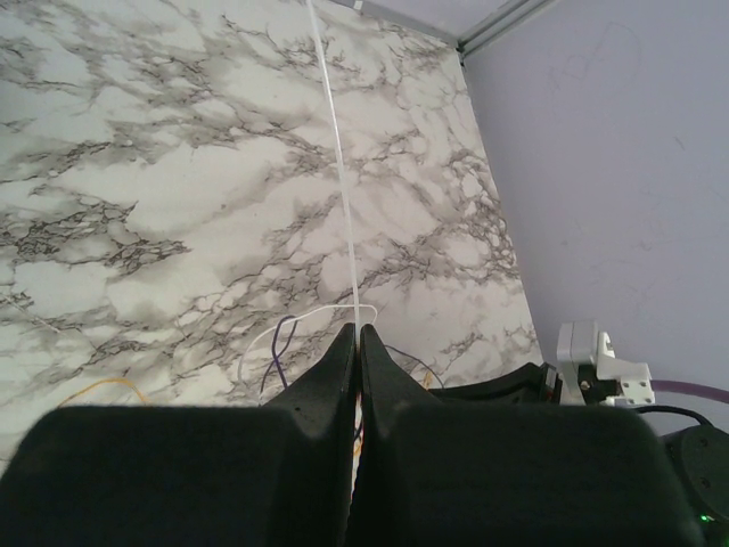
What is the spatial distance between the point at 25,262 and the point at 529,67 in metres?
0.797

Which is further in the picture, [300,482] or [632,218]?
[632,218]

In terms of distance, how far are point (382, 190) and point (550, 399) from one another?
33.7cm

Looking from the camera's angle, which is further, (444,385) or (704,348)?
(704,348)

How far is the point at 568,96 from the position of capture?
2.449ft

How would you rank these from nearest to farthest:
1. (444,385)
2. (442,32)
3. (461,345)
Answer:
(444,385) → (461,345) → (442,32)

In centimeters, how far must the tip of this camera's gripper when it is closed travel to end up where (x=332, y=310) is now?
33.4

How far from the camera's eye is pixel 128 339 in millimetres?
344

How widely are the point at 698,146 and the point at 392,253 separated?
476mm

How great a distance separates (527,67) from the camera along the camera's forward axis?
2.580 ft

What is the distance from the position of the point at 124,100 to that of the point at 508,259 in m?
0.596

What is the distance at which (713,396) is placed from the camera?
0.660 m

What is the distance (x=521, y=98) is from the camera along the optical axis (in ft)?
2.635

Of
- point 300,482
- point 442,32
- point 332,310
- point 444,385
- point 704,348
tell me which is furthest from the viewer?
point 442,32

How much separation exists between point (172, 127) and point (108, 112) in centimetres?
5.2

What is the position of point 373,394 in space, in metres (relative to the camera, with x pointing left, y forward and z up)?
(-0.002, 0.086, -0.023)

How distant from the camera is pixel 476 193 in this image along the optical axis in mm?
731

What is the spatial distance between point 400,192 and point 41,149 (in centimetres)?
39.7

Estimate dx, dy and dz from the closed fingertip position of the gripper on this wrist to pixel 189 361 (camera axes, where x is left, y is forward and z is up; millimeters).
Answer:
(139, 221, -54)

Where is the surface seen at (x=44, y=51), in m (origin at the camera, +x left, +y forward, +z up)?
(0.251, 0.348, 0.176)

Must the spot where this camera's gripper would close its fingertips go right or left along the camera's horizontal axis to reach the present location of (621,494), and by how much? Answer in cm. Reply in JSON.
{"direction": "right", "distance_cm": 2.4}

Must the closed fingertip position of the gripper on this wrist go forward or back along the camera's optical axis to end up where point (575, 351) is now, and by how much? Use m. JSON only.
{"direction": "forward", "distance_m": 0.143}

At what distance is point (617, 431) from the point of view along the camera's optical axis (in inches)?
1.29

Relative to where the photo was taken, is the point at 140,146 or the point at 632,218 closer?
the point at 140,146

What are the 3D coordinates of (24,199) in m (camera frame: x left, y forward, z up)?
(0.245, 0.318, 0.054)

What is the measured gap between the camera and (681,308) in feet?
2.214

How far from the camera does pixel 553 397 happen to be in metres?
0.335
